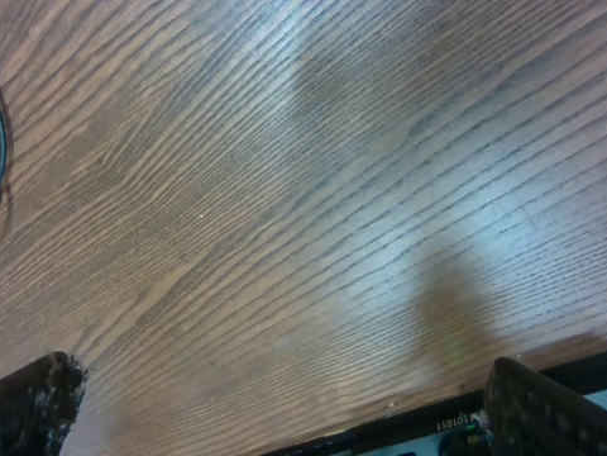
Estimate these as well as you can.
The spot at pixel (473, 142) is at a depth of 0.22 m.
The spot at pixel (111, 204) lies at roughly 0.28 m from the camera.
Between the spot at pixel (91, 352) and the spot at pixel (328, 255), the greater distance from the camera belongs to the spot at pixel (91, 352).
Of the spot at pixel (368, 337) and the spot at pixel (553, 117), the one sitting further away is the spot at pixel (368, 337).
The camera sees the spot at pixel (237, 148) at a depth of 0.24 m.
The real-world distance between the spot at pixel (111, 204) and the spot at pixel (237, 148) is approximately 0.10 m.
